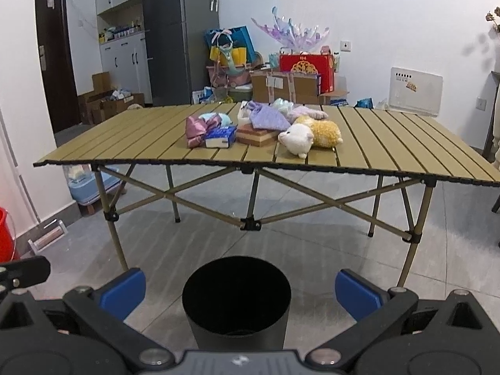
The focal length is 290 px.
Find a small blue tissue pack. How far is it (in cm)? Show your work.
Location: (224, 136)
Edge pixels: (204, 137), (235, 137)
Size in pixels = 235 - 204 = 31 px
True size ~ 6.5 cm
Distance from the camera = focal length * true size / size in pixels = 290 * 6.5 / 31 = 60.8 cm
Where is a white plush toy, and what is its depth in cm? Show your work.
Location: (298, 139)
Edge pixels: (288, 129), (310, 149)
Size in pixels = sqrt((310 - 288)**2 + (149 - 129)**2) = 30 px
True size ~ 5.7 cm
Distance from the camera = focal length * true size / size in pixels = 290 * 5.7 / 30 = 55.1 cm
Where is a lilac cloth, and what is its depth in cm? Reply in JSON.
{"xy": [267, 118], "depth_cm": 60.7}
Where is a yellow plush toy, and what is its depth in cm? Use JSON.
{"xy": [326, 132], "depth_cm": 55.1}
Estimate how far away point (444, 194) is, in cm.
133.7
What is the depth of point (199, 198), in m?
1.431
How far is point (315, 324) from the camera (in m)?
0.771
